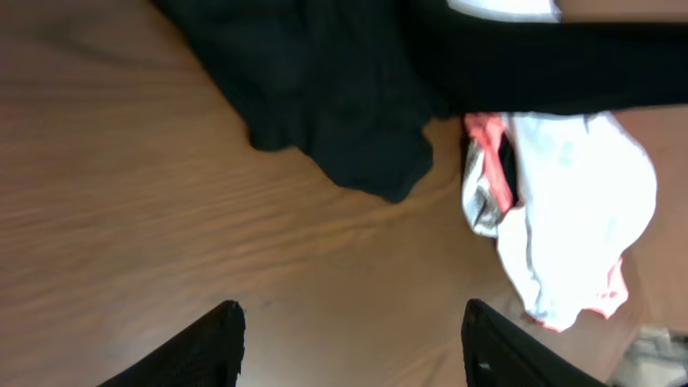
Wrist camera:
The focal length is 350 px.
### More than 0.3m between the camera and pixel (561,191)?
Yes.

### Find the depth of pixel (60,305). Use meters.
Roughly 0.247m.

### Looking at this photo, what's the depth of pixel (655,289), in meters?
Pixel (655,289) sits about 0.757m away.

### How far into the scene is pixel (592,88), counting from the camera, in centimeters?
29.2cm or so.

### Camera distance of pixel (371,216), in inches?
It's 15.8in away.

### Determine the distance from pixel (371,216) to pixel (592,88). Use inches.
Looks like 9.4in.

